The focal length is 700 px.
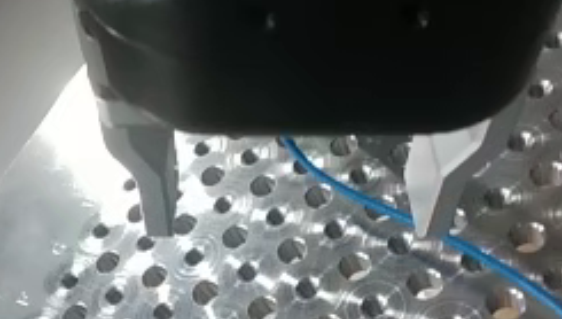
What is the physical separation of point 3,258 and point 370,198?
13.1cm

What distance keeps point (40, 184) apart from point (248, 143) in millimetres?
84

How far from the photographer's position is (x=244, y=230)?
0.213m

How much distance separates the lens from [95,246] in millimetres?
229

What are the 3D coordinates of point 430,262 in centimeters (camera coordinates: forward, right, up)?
(18.6, 3.9, -2.7)

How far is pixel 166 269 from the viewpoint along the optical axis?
8.42 inches

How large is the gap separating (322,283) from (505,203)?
54 mm

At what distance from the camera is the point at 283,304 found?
19.2cm

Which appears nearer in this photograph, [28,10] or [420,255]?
[420,255]

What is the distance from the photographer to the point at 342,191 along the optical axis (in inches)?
8.16

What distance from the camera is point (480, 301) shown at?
0.175 meters

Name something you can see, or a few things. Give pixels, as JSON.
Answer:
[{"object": "cable", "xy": [540, 299]}]

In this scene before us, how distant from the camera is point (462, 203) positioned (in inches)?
7.65

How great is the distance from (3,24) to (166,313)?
1758 millimetres

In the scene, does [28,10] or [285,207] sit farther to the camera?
[28,10]

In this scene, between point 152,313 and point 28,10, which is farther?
point 28,10

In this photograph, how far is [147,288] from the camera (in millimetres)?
212

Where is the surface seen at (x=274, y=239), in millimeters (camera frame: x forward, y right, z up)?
(207, -2, -24)
